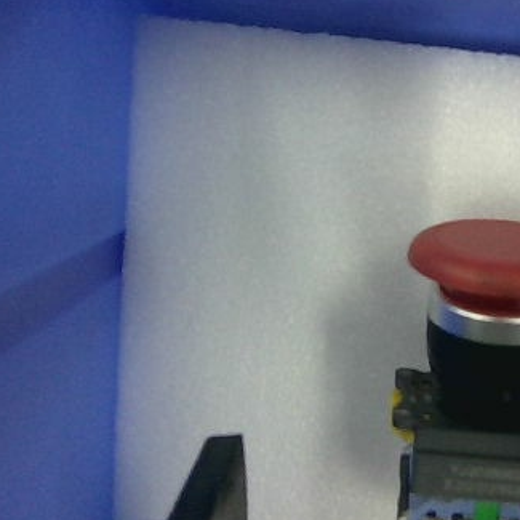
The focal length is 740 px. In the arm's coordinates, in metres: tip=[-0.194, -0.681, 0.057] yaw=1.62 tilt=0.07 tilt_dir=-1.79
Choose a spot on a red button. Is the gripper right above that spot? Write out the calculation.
Red button: at (500, 340)
Going straight down, the gripper lands at: (425, 463)
Gap right in the picture ≈ 0.016 m
Gap up in the picture ≈ 0.030 m
Picture right, in the arm's axes = (cos(yaw), sin(yaw)) = (cos(1.62), sin(1.62)) = (-0.049, 0.999)
Picture up, in the arm's axes = (-sin(yaw), cos(yaw)) = (-0.999, -0.049)
Move = gap right × picture right + gap up × picture up = 0.016 × (-0.049, 0.999) + 0.030 × (-0.999, -0.049) = (-0.031, 0.015) m
New position = tip + move = (-0.194, -0.681) + (-0.031, 0.015) = (-0.225, -0.666) m
Distance to move = √((-0.031)² + 0.015²) = 0.034 m
Lined up (within 0.02 m)? 0.034 ≥ 0.02, so no
